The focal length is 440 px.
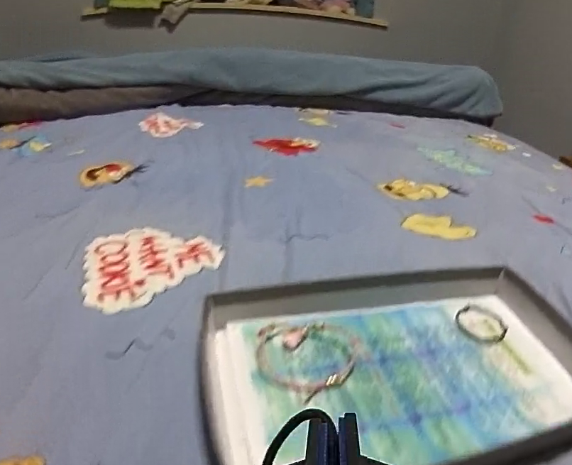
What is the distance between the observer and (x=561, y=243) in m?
0.550

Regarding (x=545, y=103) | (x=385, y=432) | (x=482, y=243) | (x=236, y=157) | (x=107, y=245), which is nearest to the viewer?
(x=385, y=432)

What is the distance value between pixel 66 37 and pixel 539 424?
95.73 inches

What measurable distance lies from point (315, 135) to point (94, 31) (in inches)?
66.68

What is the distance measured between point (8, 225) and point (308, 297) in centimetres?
42.0

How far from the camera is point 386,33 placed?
2.307m

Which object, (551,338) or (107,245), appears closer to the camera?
(551,338)

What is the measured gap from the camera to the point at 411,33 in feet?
7.611

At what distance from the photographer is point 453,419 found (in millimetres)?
270

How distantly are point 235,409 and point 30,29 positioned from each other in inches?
93.18

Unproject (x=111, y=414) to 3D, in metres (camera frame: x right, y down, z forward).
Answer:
(-0.124, 0.118, 0.266)

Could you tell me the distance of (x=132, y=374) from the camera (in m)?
0.300

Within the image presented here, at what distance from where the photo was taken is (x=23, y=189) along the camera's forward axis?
60.7 centimetres

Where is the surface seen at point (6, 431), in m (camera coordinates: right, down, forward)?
(-0.204, 0.125, 0.239)

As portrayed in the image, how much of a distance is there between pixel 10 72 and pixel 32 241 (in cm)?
85.5

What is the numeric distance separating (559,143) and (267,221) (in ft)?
6.366

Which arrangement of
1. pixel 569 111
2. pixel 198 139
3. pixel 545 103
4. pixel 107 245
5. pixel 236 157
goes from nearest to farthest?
pixel 107 245, pixel 236 157, pixel 198 139, pixel 569 111, pixel 545 103

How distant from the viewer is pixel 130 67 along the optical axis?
109.2cm

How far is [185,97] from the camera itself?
114.7 cm

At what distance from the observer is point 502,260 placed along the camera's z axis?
19.09 inches

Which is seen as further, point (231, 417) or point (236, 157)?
point (236, 157)

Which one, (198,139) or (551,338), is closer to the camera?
(551,338)

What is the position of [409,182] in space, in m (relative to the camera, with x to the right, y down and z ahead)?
(0.202, -0.087, 0.704)
